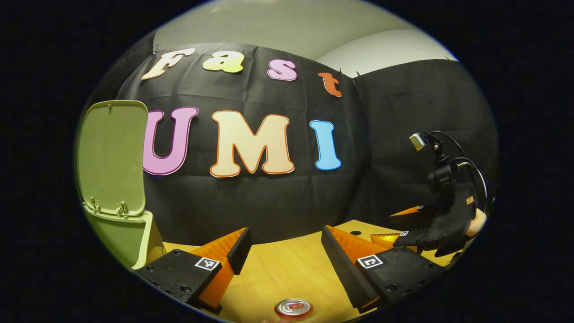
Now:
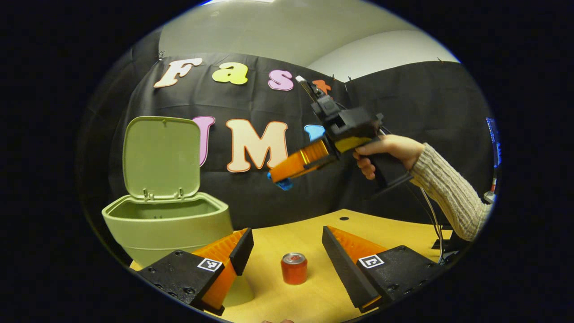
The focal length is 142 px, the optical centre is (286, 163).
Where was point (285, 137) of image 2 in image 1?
[286, 134]
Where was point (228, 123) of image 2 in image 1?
[214, 115]
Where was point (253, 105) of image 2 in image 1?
[247, 95]
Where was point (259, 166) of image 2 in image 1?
[252, 169]
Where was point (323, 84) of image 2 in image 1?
[331, 77]
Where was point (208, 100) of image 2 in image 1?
[194, 89]
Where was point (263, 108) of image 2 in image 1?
[260, 99]
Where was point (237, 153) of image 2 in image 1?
[224, 152]
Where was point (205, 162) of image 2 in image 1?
[183, 163]
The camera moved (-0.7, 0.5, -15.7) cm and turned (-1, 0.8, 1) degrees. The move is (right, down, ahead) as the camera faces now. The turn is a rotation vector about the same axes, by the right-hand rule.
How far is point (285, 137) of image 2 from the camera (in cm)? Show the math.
Same point in image 1: (286, 134)
Lens distortion: small
Corrected for the turn = (286, 134) rotated by (1, -0.8, -1) degrees = (283, 131)
Disparity in y = 131 − 137 = -6 px, too small to triangulate
Depth ≈ 77.8 cm
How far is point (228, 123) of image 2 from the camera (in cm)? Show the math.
Same point in image 1: (214, 115)
Lens distortion: too large to triangulate
Depth ≈ 63.6 cm
